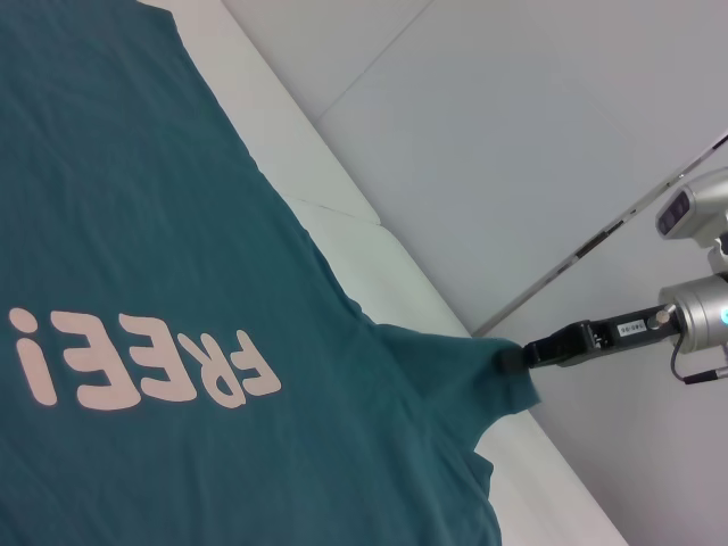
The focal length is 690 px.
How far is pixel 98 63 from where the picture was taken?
54.2cm

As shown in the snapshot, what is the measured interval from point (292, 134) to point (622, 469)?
21.39 inches

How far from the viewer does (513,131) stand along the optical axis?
82.5 centimetres

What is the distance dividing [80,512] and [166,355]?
0.371 feet

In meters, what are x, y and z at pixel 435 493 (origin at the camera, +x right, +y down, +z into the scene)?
(0.054, 0.148, 0.477)

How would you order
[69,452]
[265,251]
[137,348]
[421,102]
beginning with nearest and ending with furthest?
[69,452], [137,348], [265,251], [421,102]

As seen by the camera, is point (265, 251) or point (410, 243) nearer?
point (265, 251)

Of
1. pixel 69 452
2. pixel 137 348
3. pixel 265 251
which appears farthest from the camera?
pixel 265 251

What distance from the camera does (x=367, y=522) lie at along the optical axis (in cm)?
39.7

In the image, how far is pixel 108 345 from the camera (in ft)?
1.093

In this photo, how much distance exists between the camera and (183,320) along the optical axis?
39.5cm

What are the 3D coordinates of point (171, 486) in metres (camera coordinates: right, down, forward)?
(-0.080, 0.090, 0.302)

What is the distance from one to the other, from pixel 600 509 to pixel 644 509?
49 mm

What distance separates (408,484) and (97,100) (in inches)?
13.59

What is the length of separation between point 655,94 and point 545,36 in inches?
5.59

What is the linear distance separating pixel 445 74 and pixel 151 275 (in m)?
0.575

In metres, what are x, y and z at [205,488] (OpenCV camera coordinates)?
(-0.069, 0.096, 0.317)

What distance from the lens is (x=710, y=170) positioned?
0.738 metres

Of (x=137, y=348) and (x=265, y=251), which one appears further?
(x=265, y=251)

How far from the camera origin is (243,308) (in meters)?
0.457

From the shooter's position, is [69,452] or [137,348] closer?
[69,452]

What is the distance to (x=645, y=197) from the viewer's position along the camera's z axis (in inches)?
30.07

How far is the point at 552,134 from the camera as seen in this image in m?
0.804
